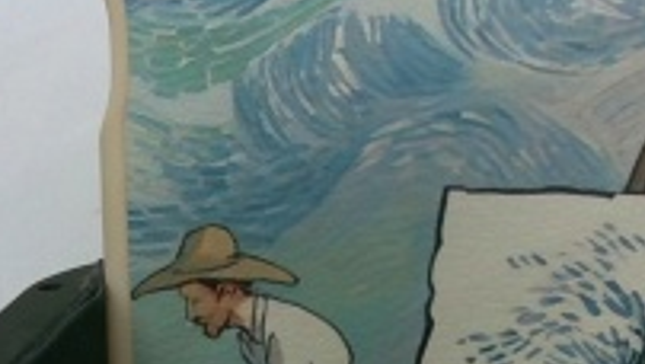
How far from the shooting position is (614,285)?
0.076 metres

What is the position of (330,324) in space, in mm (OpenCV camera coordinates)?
(1, 16, 77)

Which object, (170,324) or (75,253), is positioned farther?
(75,253)

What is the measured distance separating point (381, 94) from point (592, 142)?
24mm

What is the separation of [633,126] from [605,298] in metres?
0.020

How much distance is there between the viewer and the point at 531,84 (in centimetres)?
7.8

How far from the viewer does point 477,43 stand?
0.258 feet

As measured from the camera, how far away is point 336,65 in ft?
0.261

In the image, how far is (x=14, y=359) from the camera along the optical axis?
0.066 metres

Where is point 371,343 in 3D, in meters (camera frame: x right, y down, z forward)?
(0.006, 0.018, 0.076)

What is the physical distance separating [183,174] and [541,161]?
0.040 metres

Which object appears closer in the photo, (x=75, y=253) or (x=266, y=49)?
(x=266, y=49)

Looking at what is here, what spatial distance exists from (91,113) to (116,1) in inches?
7.90

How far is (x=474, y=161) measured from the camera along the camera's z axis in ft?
0.255

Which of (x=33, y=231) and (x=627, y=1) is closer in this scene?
(x=627, y=1)

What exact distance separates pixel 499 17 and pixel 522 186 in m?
0.019

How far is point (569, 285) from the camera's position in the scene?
0.249 ft

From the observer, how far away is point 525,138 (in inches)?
3.05

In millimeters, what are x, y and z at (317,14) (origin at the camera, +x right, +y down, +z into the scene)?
(0, -19, 80)

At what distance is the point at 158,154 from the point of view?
0.081 m

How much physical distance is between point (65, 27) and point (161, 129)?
0.259 meters
